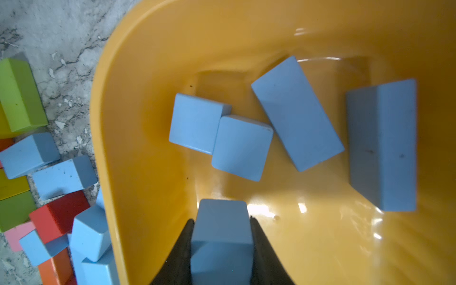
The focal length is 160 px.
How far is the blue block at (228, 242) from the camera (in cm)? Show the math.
True size ≈ 2.8 cm
Opposite edges: (190, 241), (254, 243)
Size in pixels = √((254 − 190)² + (243 − 241)²) = 64 px
Depth = focal length × true size ÷ size in pixels = 160 × 2.8 ÷ 64 = 7.0 cm
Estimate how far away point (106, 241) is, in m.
0.141
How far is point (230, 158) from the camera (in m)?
0.092
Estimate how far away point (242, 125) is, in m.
0.088
